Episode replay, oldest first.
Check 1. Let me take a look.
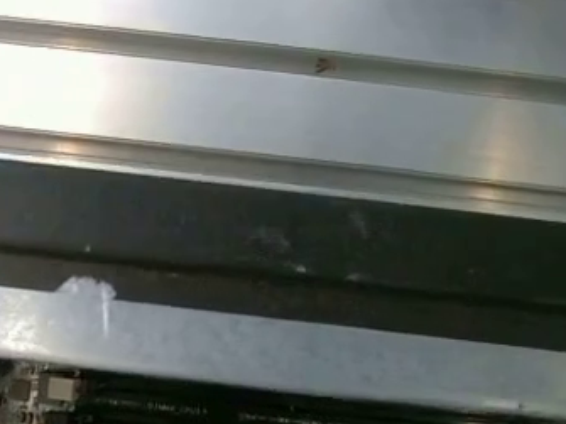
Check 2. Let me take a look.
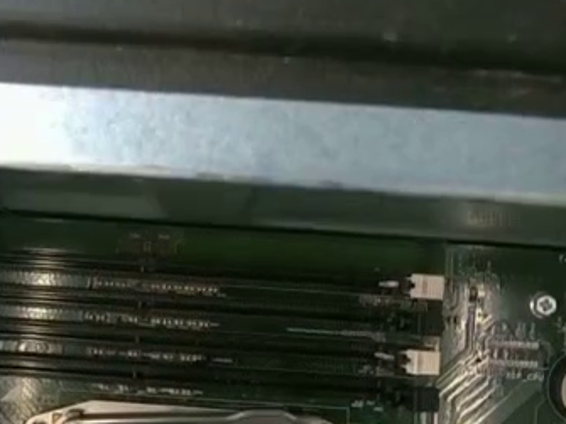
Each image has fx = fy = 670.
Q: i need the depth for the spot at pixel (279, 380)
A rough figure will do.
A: That's 19 cm.
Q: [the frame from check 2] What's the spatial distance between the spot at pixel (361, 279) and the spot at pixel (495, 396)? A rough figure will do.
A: roughly 5 cm
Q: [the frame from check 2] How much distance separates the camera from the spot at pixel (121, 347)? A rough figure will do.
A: I'd say 19 cm.
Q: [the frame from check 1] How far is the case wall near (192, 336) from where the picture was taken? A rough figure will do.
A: Close to 6 cm.
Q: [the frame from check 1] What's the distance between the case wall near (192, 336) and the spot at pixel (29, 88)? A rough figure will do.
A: 20 cm or so.
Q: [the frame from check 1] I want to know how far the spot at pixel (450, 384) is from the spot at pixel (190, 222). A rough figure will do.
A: 3 cm
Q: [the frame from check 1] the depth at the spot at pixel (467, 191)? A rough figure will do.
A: Around 25 cm.
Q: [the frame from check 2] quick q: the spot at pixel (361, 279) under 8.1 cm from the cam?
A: no
